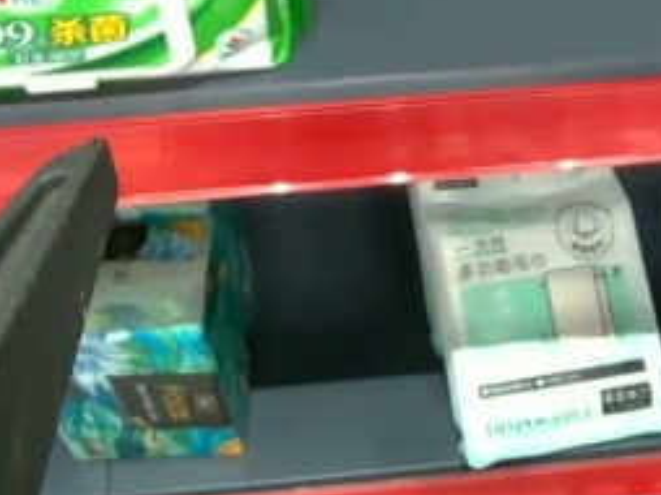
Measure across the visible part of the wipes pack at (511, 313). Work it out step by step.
True span: about 17.9 cm
Opposite edges: (435, 328), (647, 287)
Span in pixels = sqrt((647 - 435)^2 + (328 - 287)^2) = 216 px
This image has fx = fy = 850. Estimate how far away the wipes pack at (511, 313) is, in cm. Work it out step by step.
Distance = focal length * true span / span in pixels = 850 * 17.9 / 216 = 70.4 cm
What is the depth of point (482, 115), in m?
0.373
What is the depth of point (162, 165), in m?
0.372
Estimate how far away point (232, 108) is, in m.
0.370
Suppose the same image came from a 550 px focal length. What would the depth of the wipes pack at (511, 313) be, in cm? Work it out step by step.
Distance = focal length * true span / span in pixels = 550 * 17.9 / 216 = 45.6 cm
